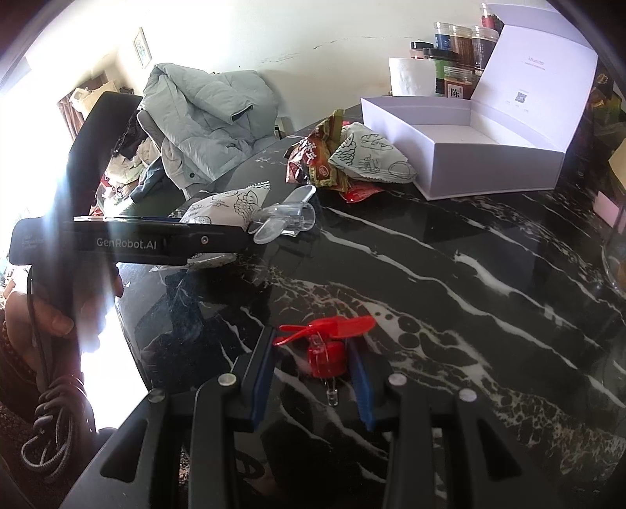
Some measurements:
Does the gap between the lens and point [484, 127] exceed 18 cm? yes
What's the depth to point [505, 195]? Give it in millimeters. 188 mm
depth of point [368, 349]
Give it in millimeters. 91 mm
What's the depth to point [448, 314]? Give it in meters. 0.130 m
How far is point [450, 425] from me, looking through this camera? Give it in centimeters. 5.4 cm
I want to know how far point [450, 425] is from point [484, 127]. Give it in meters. 0.457 m
